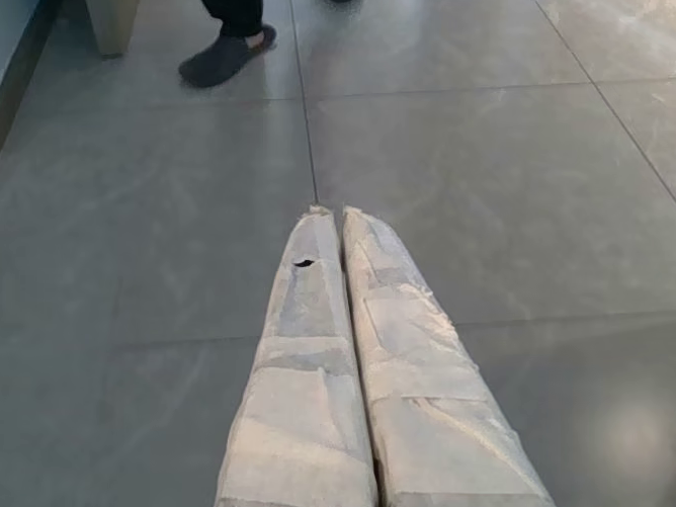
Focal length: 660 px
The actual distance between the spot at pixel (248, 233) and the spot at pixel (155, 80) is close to 0.55m.
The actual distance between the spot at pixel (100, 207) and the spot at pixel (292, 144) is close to 0.39m.
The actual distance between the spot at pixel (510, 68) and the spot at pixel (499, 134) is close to 0.26m.
